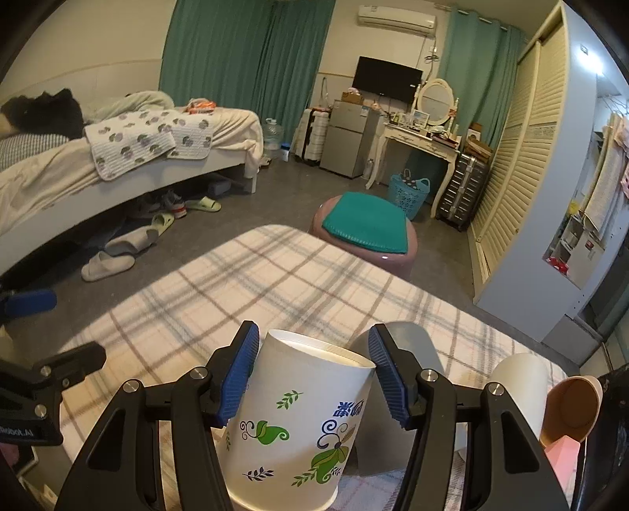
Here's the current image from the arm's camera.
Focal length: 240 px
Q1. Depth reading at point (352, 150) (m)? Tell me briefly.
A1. Point (352, 150) lies at roughly 2.32 meters from the camera.

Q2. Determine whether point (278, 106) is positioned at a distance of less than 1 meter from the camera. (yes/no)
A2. No

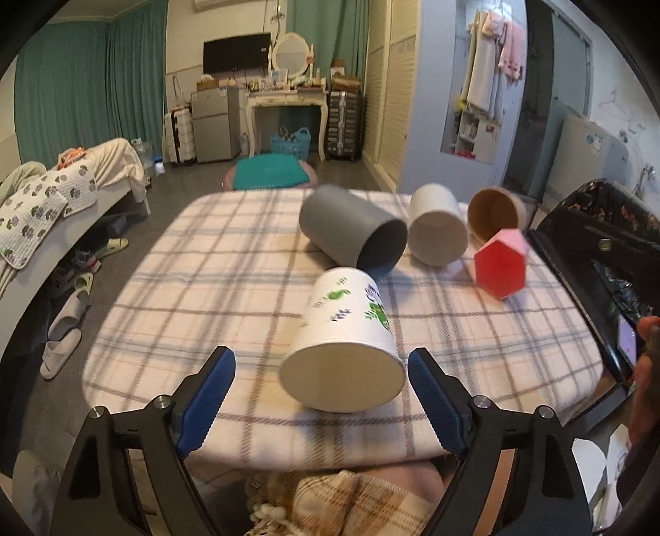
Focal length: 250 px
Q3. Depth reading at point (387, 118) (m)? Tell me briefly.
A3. Point (387, 118) lies at roughly 1.57 meters from the camera.

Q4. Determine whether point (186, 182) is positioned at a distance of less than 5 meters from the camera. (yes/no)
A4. Yes

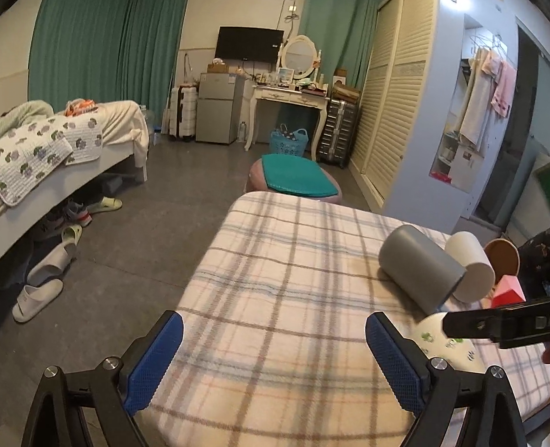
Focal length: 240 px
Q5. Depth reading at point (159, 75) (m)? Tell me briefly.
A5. Point (159, 75) lies at roughly 2.47 meters from the camera.

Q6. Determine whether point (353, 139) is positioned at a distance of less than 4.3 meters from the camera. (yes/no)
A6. Yes

